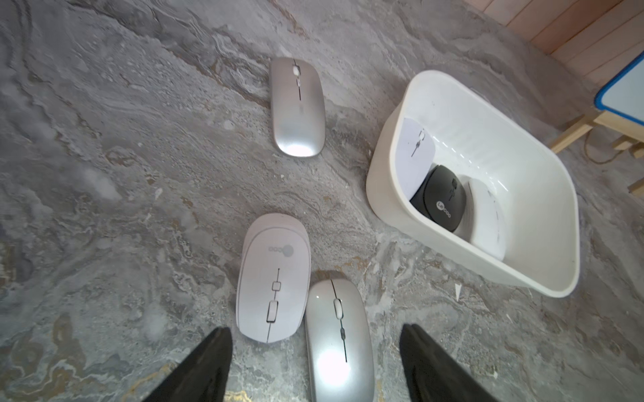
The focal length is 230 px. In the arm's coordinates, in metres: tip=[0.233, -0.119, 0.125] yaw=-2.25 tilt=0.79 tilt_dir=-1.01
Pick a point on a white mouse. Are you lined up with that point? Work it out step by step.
White mouse: at (273, 278)
Spot straight below the gripper: (281, 305)
Error right in the picture ≈ -0.007 m
Error up in the picture ≈ 0.019 m
Picture right, in the arm's axes = (cos(yaw), sin(yaw)) = (cos(-2.25), sin(-2.25)) = (-0.628, -0.778)
Picture up, in the arm's axes = (-sin(yaw), cos(yaw)) = (0.778, -0.628)
Move = error right × picture right + error up × picture up = -0.007 × (-0.628, -0.778) + 0.019 × (0.778, -0.628) = (0.019, -0.006) m
Target = tip + move = (0.233, -0.119) + (0.019, -0.006) = (0.252, -0.125) m
Length of the move = √(0.019² + (-0.006)²) = 0.01992 m
Lined up (within 0.02 m)? 0.01992 < 0.02, so yes
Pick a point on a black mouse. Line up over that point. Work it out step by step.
Black mouse: at (440, 198)
Spot straight below the gripper: (281, 305)
Error right in the picture ≈ 0.165 m
Error up in the picture ≈ 0.093 m
Picture right, in the arm's axes = (cos(yaw), sin(yaw)) = (cos(-2.25), sin(-2.25)) = (-0.628, -0.778)
Picture up, in the arm's axes = (-sin(yaw), cos(yaw)) = (0.778, -0.628)
Move = error right × picture right + error up × picture up = 0.165 × (-0.628, -0.778) + 0.093 × (0.778, -0.628) = (-0.031, -0.187) m
Target = tip + move = (0.233, -0.119) + (-0.031, -0.187) = (0.202, -0.306) m
Length of the move = √((-0.031)² + (-0.187)²) = 0.190 m
Lined up before moving (within 0.02 m)? 0.190 ≥ 0.02, so no
